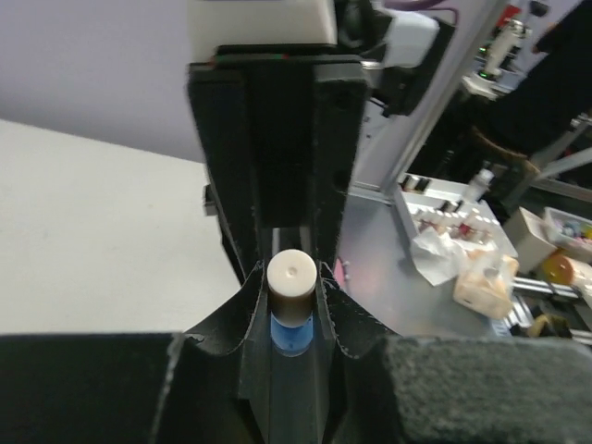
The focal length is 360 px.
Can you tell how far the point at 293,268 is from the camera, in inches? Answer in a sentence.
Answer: That's 4.5 inches.
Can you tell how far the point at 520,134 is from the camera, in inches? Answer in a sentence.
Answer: That's 67.3 inches.
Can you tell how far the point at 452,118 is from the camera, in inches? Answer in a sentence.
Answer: That's 80.0 inches.
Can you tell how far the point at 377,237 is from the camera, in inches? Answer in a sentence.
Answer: That's 32.7 inches.
